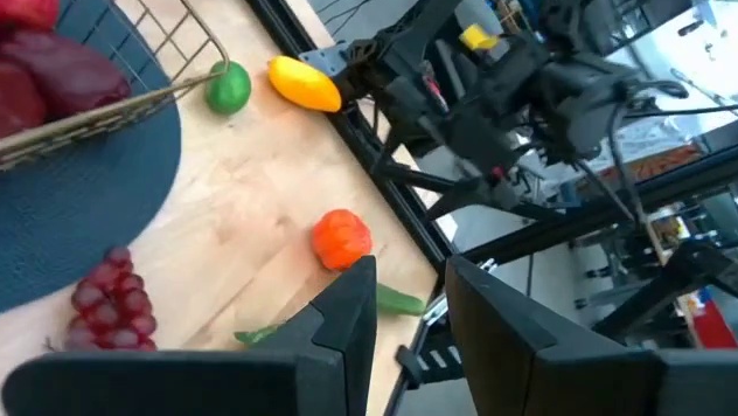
Operator: How distant is the surface at (465,285) from the surface at (181,275) in inches?
Robot: 12.8
Operator: Is the gap between the camera and the surface at (382,206) smaller than 55 inches? Reply YES or NO.
Robot: YES
Operator: What's the z-distance of the surface at (465,285) from the camera in inches?
Robot: 3.4
Operator: Find the depth of the surface at (405,344). Answer in inches.
Robot: 21.2
Operator: What is the distance between the camera and the surface at (181,275) in inches?
Robot: 13.5
